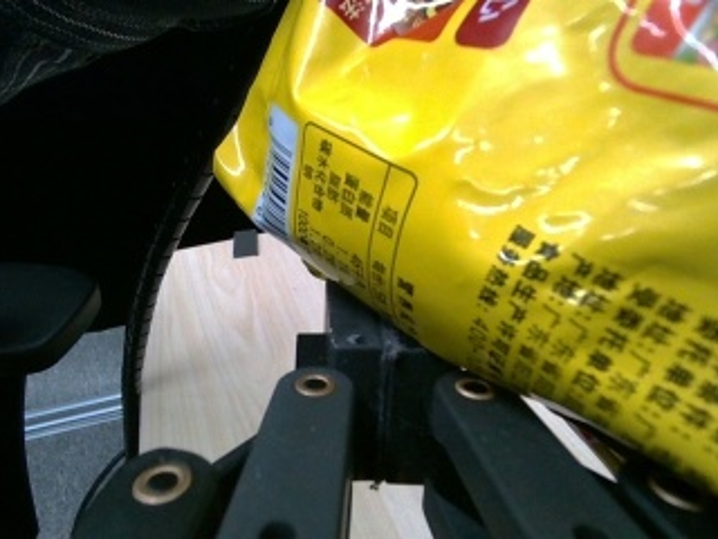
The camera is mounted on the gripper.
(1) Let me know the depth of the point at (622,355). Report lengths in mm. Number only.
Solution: 74
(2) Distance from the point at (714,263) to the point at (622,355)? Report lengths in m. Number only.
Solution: 0.017
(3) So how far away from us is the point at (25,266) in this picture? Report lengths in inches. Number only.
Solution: 11.8
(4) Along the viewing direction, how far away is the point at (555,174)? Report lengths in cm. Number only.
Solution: 7.8
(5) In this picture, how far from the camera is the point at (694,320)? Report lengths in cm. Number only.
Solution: 7.0
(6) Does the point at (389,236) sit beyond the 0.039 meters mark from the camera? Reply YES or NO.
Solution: YES.
